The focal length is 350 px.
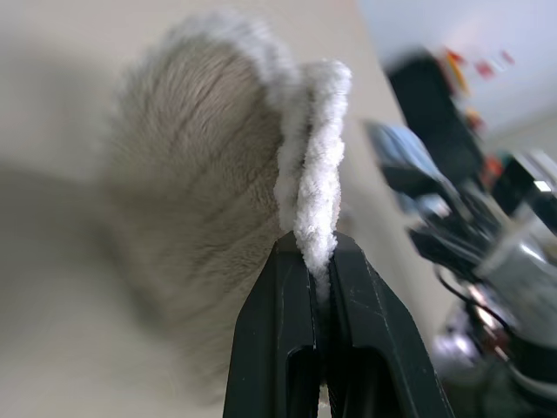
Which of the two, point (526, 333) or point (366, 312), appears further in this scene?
point (526, 333)

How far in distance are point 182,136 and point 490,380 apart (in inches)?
17.04

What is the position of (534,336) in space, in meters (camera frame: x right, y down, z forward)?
(0.246, 0.121, 0.327)

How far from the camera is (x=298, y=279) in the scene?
68mm

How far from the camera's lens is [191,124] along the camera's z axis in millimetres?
113

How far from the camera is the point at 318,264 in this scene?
72 millimetres

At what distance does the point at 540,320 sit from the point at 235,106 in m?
0.36

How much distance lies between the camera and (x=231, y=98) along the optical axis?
10.6 centimetres

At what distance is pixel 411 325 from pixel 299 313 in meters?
0.02

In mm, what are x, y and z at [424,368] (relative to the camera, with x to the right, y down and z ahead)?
(24, 26, 57)

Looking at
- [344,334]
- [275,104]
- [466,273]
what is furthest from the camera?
[466,273]

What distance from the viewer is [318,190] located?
7.2 centimetres

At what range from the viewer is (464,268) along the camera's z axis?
0.919 feet

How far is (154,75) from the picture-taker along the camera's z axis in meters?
0.11

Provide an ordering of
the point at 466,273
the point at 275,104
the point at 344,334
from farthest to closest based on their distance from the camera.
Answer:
the point at 466,273, the point at 275,104, the point at 344,334

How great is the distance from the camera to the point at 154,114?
0.384 feet

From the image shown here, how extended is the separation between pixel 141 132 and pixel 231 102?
39 millimetres

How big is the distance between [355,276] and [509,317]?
0.36 metres

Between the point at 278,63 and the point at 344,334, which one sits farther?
the point at 278,63

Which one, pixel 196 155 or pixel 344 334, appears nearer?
pixel 344 334

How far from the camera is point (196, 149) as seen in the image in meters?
0.12

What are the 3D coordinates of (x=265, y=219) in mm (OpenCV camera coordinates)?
(-4, 3, 109)
